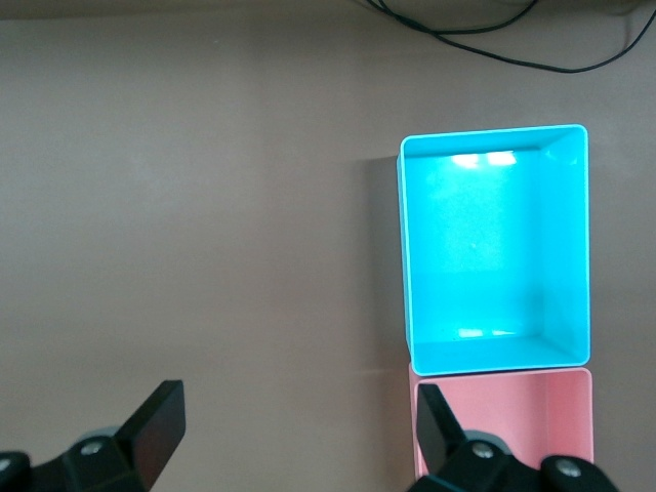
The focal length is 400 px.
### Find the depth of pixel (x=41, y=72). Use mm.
602 mm

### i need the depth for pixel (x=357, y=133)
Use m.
0.60 m

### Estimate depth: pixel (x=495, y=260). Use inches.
24 in

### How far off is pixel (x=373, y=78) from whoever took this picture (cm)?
60 cm

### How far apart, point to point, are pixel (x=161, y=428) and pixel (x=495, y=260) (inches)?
23 in

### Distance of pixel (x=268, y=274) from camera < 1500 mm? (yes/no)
yes

